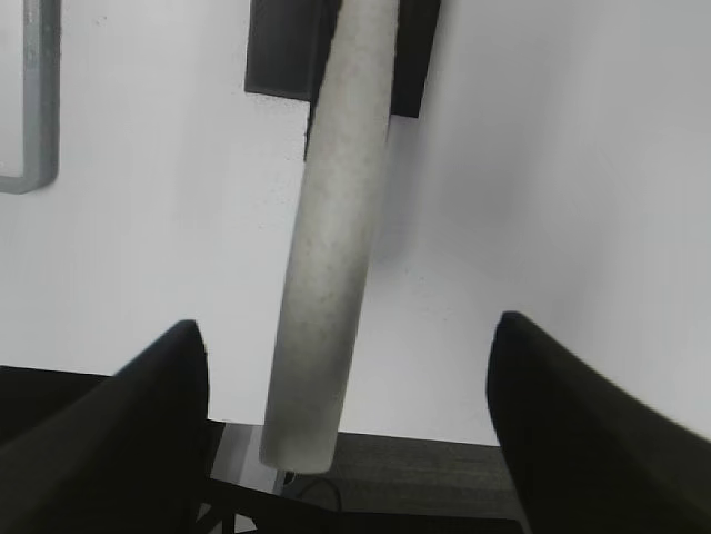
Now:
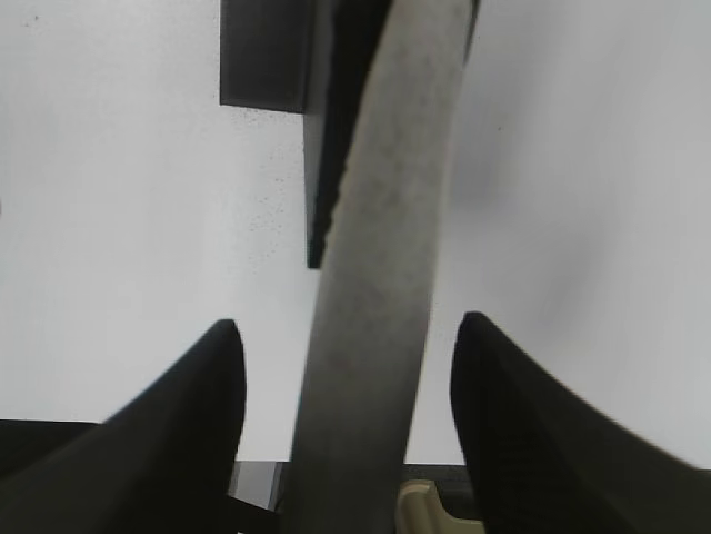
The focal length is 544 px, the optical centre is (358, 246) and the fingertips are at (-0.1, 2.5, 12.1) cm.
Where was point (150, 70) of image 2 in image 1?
[191, 61]
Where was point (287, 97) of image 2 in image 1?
[299, 87]
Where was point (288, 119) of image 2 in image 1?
[300, 106]
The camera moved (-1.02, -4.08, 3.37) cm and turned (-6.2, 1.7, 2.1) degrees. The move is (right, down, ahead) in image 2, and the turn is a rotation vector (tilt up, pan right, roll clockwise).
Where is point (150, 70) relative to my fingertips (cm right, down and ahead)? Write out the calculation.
Match in image 1: (191, 61)
Lens distortion: small
Without the rotation = (191, 61) rotated by (6.2, -1.7, -2.1) degrees = (157, -3)
Shift in y = -3 - 70 = -73 px
Pixels from centre = -3 - 246 = -249 px
Depth = (focal length * move down - pixels from centre * move ahead) / shift = (544 * (-4.08) - (-249) * 3.37) / (-73) = (-2219.52 - (-839.13)) / (-73) = -1380.39 / (-73) = 18.9 cm
Right of the camera: about -7.1 cm
Down from the camera: about -6.0 cm
Offset = (right, down, depth) - fingertips = (-7.1, -6.0, 18.9) - (-0.1, 2.5, 12.1) = (-7.0, -8.5, 6.8) cm
Is that point where the fingertips would close? no
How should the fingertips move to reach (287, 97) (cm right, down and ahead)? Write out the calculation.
Match in image 1: (299, 87)
Lens distortion: small
Without the rotation = (299, 87) rotated by (6.2, -1.7, -2.1) degrees = (273, 23)
Shift in y = 23 - 97 = -74 px
Pixels from centre = 23 - 246 = -223 px
Depth = (focal length * move down - pixels from centre * move ahead) / shift = (544 * (-4.08) - (-223) * 3.37) / (-74) = (-2219.52 - (-751.51)) / (-74) = -1468.01 / (-74) = 19.8 cm
Right of the camera = (x - centre x) * depth / focal length = (287 - 358) * 19.8 / 544 = -2.6 cm
Down from the camera = (y - centre y) * depth / focal length = (97 - 246) * 19.8 / 544 = -5.4 cm
Offset = (right, down, depth) - fingertips = (-2.6, -5.4, 19.8) - (-0.1, 2.5, 12.1) = (-2.5, -7.9, 7.7) cm
Is that point where the fingertips would close? no
